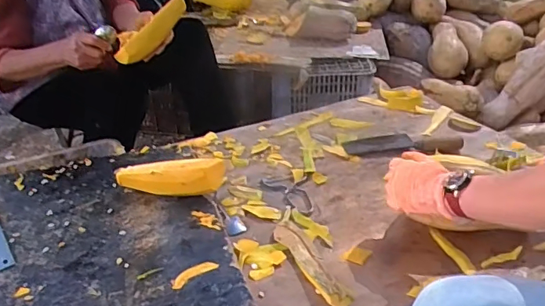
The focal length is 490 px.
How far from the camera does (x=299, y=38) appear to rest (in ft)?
6.03

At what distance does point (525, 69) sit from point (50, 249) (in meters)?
1.46

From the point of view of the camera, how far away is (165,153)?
1065mm

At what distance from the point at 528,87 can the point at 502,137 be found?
0.58m

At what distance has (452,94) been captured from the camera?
157.5cm

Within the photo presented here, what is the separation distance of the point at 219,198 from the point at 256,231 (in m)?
0.12

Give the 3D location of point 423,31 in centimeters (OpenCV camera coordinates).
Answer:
(60.1, -48.1, 199.8)

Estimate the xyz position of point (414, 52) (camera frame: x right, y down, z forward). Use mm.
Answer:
(555, -394, 1967)

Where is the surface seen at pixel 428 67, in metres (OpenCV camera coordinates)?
(0.606, -0.333, 1.951)

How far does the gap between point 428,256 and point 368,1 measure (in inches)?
55.75

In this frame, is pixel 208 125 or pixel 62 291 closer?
pixel 62 291

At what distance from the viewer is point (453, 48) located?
186.5 centimetres

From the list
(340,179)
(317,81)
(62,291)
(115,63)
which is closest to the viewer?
(62,291)

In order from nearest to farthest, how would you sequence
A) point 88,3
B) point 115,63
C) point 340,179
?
point 340,179
point 115,63
point 88,3

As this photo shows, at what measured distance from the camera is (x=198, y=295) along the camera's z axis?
2.298 ft

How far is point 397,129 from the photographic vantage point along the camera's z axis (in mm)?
1168

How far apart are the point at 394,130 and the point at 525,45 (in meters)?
0.92

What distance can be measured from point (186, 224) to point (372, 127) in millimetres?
543

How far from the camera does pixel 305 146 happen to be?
3.639ft

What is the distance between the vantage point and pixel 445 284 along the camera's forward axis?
0.54 meters

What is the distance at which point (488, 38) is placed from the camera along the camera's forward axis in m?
1.81

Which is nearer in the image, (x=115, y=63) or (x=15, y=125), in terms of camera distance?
(x=115, y=63)

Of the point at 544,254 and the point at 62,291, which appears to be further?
the point at 544,254
